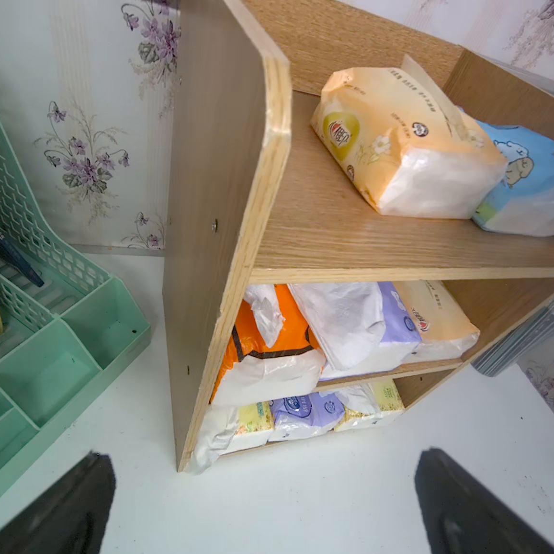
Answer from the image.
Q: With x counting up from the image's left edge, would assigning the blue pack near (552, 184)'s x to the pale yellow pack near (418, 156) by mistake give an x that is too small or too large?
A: too large
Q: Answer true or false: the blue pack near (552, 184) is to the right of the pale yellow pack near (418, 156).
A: true
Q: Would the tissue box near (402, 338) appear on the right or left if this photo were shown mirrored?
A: left
